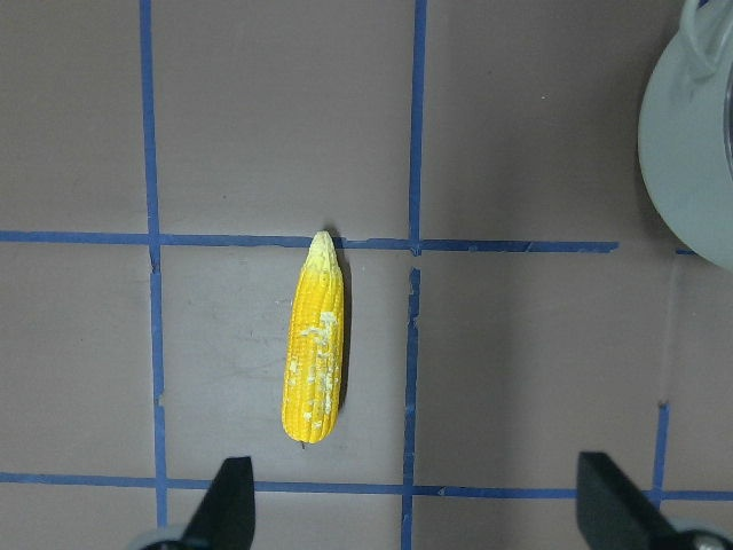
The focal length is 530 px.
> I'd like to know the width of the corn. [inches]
1.9 inches
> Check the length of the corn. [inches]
7.2 inches
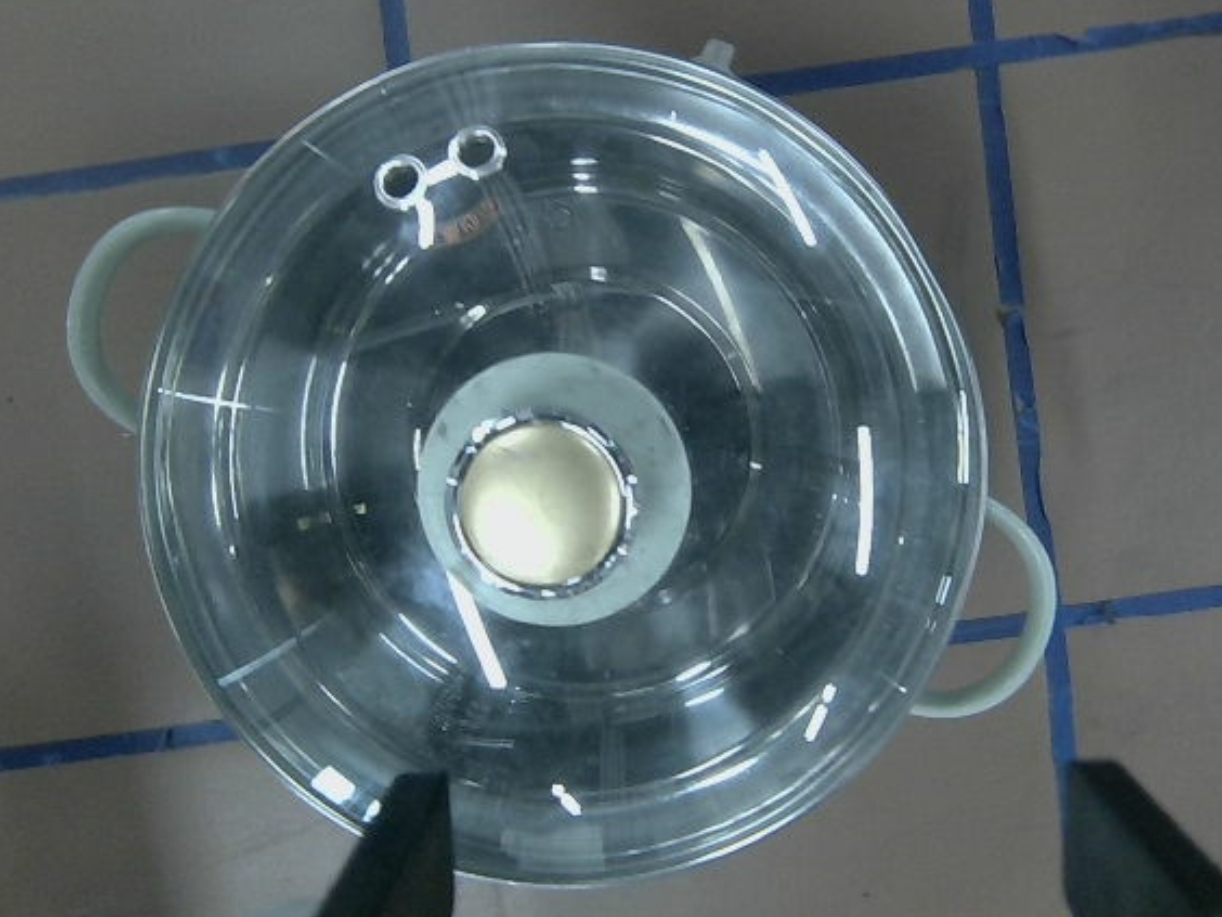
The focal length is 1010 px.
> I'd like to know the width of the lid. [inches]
9.6 inches
